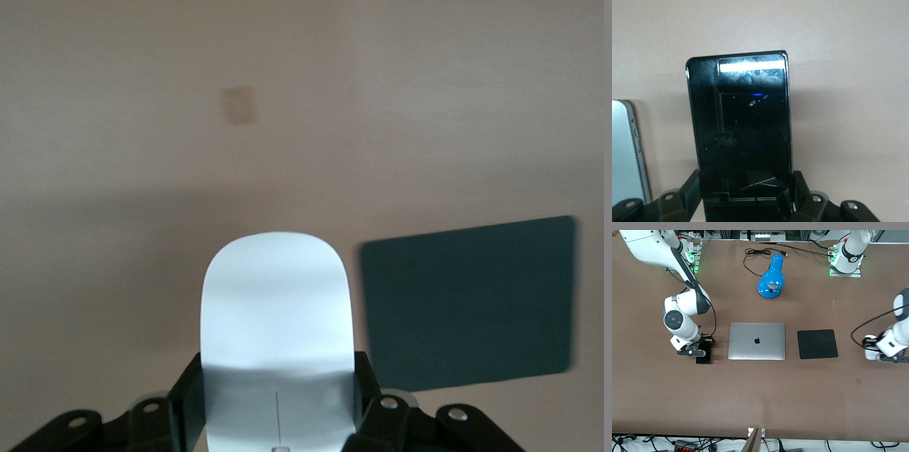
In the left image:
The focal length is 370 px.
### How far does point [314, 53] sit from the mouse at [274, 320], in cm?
approx 23.4 cm

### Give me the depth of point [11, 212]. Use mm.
Roughly 318 mm.

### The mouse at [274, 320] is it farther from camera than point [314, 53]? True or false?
False

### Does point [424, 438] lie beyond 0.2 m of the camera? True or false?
False

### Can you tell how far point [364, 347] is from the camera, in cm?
I'd estimate 35.6 cm.

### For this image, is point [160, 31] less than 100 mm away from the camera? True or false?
False

